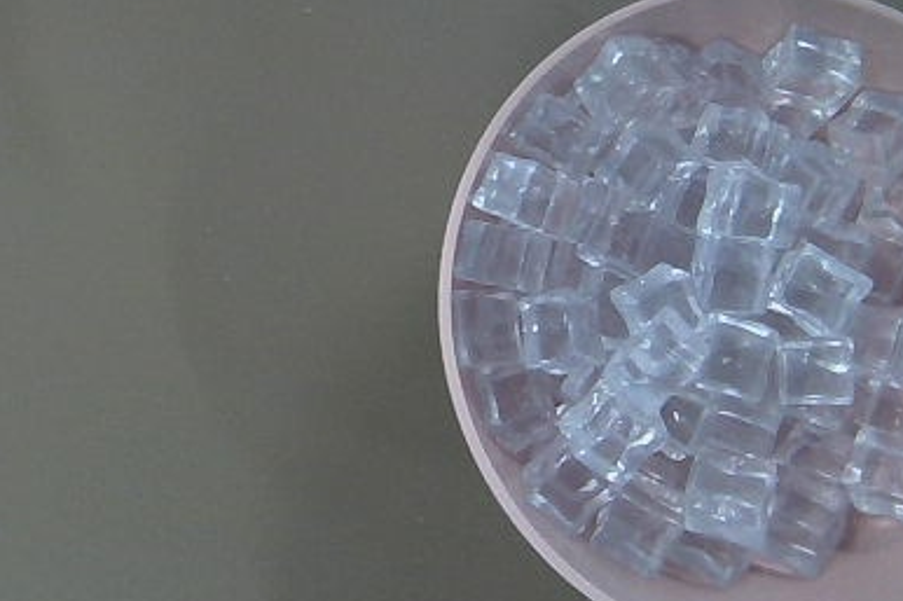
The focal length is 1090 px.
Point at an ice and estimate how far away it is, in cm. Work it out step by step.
Location: (815, 286)
Endpoints: (777, 266), (852, 313)
Apparent size = sqrt((852 - 777)**2 + (313 - 266)**2) = 89 px
Physical size ~ 2.9 cm
Distance = focal length * physical size / apparent size = 1090 * 2.9 / 89 = 35.5 cm
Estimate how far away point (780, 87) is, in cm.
35.8
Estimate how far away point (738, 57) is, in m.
0.356
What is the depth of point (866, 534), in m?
0.348
